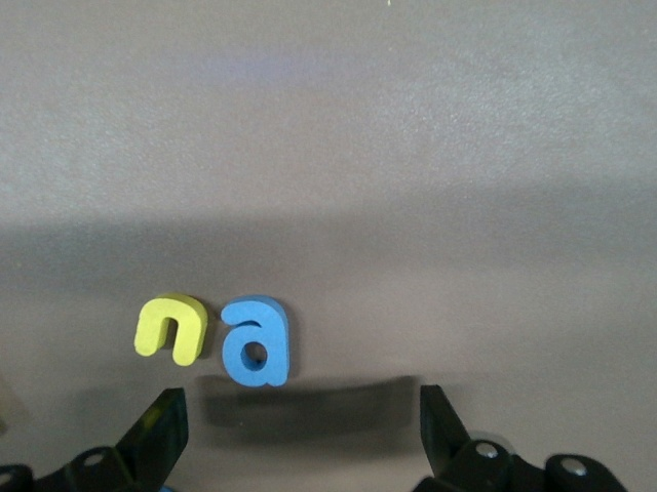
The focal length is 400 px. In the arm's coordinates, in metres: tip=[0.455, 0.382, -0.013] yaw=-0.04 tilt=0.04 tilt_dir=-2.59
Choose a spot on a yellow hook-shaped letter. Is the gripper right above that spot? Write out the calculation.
Yellow hook-shaped letter: at (181, 308)
Going straight down, the gripper lands at: (304, 391)
Offset right in the image ≈ -0.042 m
Offset up in the image ≈ 0.041 m
Image right, in the arm's axes = (cos(yaw), sin(yaw)) = (cos(-0.04), sin(-0.04)) = (0.999, -0.040)
Image up, in the arm's axes = (-sin(yaw), cos(yaw)) = (0.040, 0.999)
Move = offset right × image right + offset up × image up = -0.042 × (0.999, -0.040) + 0.041 × (0.040, 0.999) = (-0.040, 0.043) m
Goal = tip + move = (0.455, 0.382) + (-0.040, 0.043) = (0.415, 0.425) m
Distance to move = √((-0.040)² + 0.043²) = 0.059 m
Lined up (within 0.02 m)? 0.059 ≥ 0.02, so no
